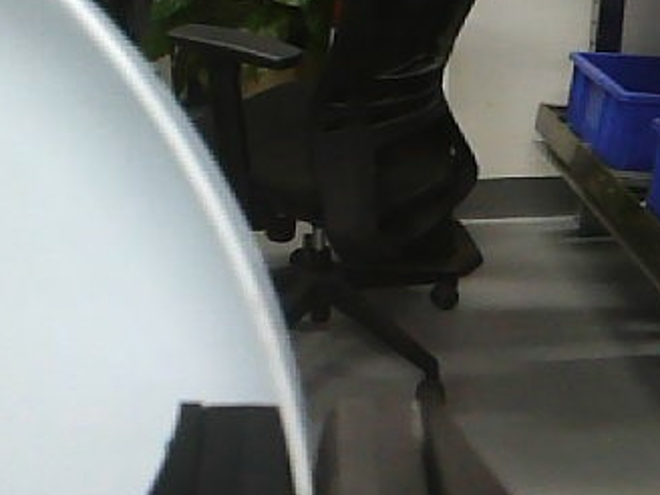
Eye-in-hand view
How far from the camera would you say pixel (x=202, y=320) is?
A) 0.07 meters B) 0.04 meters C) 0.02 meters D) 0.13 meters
D) 0.13 meters
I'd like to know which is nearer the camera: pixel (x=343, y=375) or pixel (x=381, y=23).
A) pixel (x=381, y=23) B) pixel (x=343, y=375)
A) pixel (x=381, y=23)
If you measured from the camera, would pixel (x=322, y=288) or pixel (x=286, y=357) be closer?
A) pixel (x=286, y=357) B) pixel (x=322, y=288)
A) pixel (x=286, y=357)
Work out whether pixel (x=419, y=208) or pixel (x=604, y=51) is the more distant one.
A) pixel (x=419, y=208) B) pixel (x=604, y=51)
B) pixel (x=604, y=51)
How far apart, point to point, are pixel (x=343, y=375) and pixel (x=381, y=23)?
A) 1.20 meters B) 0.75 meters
B) 0.75 meters
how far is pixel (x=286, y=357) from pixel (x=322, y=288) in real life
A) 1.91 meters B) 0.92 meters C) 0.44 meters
A) 1.91 meters
